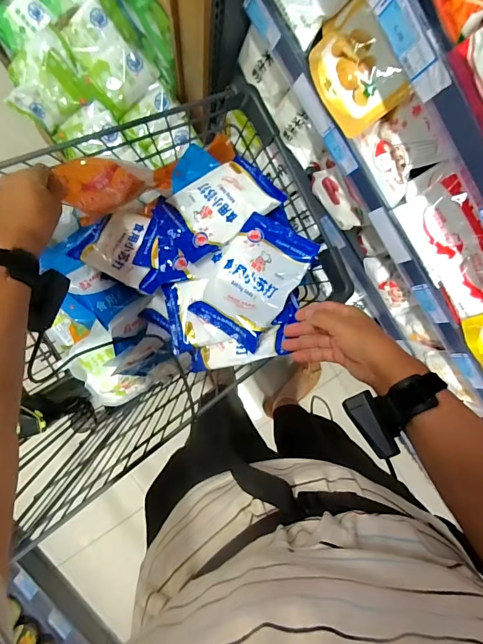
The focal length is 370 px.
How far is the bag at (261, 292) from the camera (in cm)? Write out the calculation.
Opposite edges: (287, 226), (221, 332)
True span ~ 19.2 cm
Span in the image = sqrt((287 - 221)**2 + (332 - 226)**2) = 125 px
Depth = focal length * true span / span in the image = 370 * 19.2 / 125 = 56.8 cm
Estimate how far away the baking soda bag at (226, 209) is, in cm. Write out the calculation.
Opposite edges: (250, 164), (174, 243)
True span ~ 18.3 cm
Span in the image = sqrt((250 - 174)**2 + (243 - 164)**2) = 110 px
Depth = focal length * true span / span in the image = 370 * 18.3 / 110 = 61.6 cm
